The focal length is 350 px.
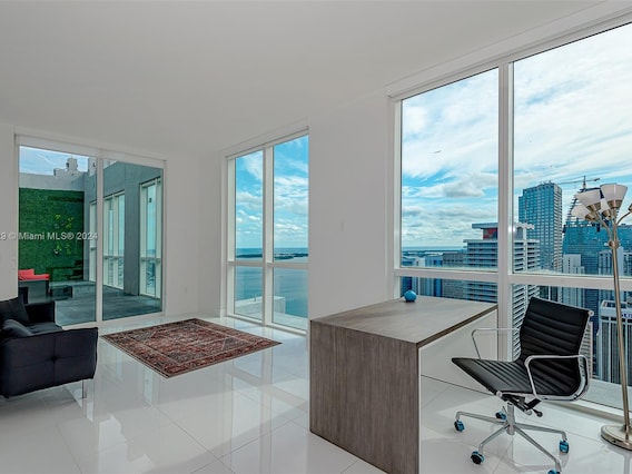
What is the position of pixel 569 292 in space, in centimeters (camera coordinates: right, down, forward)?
(206, 45, 285)

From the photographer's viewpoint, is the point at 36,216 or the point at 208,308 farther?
the point at 208,308

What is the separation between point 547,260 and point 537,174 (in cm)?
75

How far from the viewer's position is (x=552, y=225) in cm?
296

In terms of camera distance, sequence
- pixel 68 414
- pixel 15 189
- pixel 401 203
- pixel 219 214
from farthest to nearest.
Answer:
1. pixel 219 214
2. pixel 15 189
3. pixel 401 203
4. pixel 68 414

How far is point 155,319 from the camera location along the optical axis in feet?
19.9

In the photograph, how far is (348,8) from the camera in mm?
2596

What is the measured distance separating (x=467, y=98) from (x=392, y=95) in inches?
31.8

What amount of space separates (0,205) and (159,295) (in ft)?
8.83

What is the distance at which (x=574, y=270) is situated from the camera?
9.36ft

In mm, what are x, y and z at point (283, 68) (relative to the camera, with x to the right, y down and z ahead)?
(-329, -1685, 3467)

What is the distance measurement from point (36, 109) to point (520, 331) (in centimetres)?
581

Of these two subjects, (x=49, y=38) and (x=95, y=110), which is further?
(x=95, y=110)

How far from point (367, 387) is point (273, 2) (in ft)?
9.02

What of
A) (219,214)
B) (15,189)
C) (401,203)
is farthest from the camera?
(219,214)

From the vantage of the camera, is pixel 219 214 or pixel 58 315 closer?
pixel 58 315

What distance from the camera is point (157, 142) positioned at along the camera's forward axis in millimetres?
5837

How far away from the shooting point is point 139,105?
426 centimetres

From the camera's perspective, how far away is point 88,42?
2949mm

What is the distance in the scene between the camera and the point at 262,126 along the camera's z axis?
521cm

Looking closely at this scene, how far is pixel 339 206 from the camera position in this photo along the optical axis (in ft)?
14.4

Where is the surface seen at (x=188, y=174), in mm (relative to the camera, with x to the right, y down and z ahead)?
(-2485, -1224, 6734)

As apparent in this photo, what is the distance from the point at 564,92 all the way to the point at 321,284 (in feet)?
10.5
